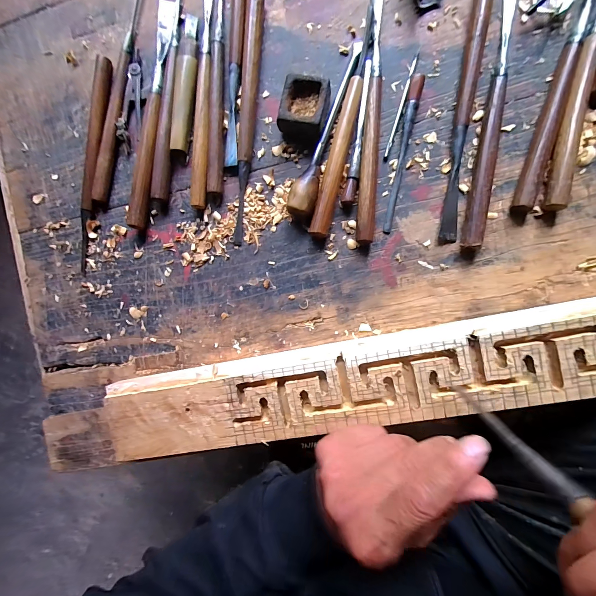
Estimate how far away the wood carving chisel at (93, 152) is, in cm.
35.3
